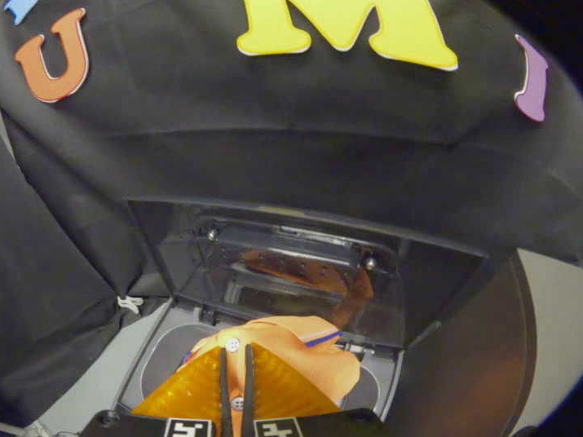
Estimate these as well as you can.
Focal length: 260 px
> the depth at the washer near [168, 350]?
32 cm
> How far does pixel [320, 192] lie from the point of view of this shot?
59 cm
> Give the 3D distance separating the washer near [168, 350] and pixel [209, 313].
10 cm
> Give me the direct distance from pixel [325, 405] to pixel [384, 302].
20 cm
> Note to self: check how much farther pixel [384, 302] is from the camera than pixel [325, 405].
18 cm
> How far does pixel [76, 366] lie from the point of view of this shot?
80 cm
